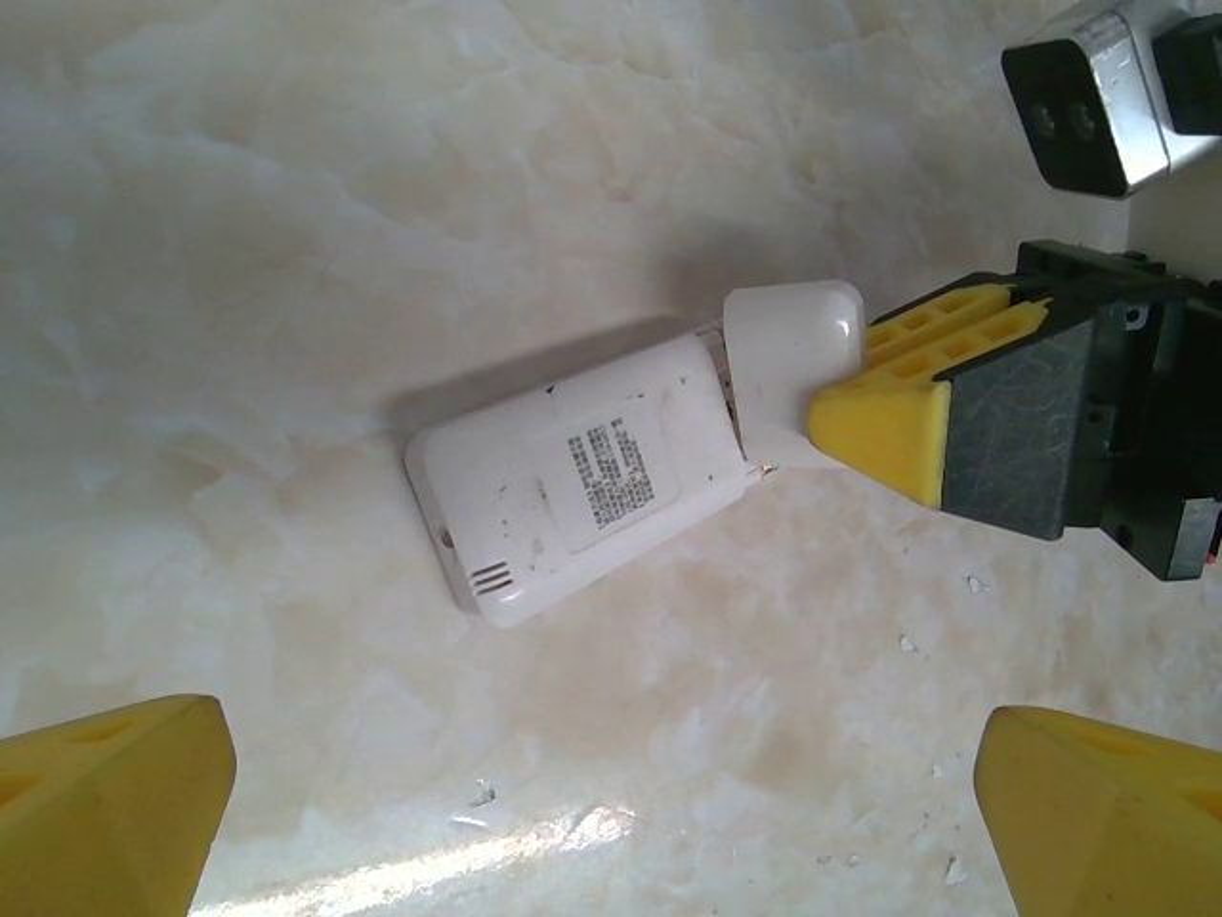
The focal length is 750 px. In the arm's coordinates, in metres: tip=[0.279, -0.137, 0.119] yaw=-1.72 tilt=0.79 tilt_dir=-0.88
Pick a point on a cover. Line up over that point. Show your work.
Cover: at (793, 352)
Going straight down, the gripper lands at: (357, 642)
Offset right in the picture ~ 0.101 m
Offset up in the picture ~ 0.077 m
Picture right, in the arm's axes = (cos(yaw), sin(yaw)) = (cos(-1.72), sin(-1.72)) = (-0.149, -0.989)
Picture up, in the arm's axes = (-sin(yaw), cos(yaw)) = (0.989, -0.149)
Move = offset right * picture right + offset up * picture up = 0.101 * (-0.149, -0.989) + 0.077 * (0.989, -0.149) = (0.061, -0.111) m
Goal = tip + move = (0.279, -0.137) + (0.061, -0.111) = (0.340, -0.248) m
Length of the move = sqrt(0.061**2 + (-0.111)**2) = 0.127 m
Lined up to begin with (within 0.02 m)? 0.127 >= 0.02, so no
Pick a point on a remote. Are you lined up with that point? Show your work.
Remote: at (575, 480)
Going straight down, the gripper lands at: (357, 642)
Offset right in the picture ~ 0.048 m
Offset up in the picture ~ 0.041 m
Picture right, in the arm's axes = (cos(yaw), sin(yaw)) = (cos(-1.72), sin(-1.72)) = (-0.149, -0.989)
Picture up, in the arm's axes = (-sin(yaw), cos(yaw)) = (0.989, -0.149)
Move = offset right * picture right + offset up * picture up = 0.048 * (-0.149, -0.989) + 0.041 * (0.989, -0.149) = (0.033, -0.054) m
Goal = tip + move = (0.279, -0.137) + (0.033, -0.054) = (0.312, -0.191) m
Length of the move = sqrt(0.033**2 + (-0.054)**2) = 0.063 m
Lined up (within 0.02 m)? 0.063 >= 0.02, so no
